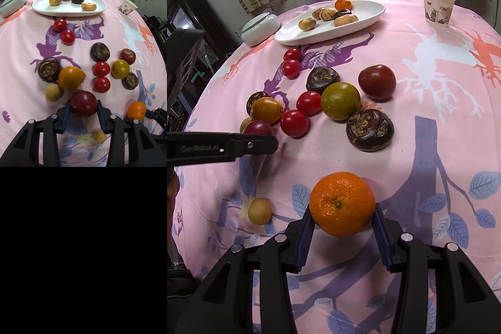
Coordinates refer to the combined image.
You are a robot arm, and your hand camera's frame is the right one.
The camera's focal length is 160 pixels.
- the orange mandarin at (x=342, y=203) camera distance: 9.2 cm
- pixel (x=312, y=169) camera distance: 15.6 cm
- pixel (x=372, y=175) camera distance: 13.7 cm
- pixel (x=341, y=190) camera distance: 9.6 cm
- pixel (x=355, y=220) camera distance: 9.3 cm
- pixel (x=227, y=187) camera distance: 18.9 cm
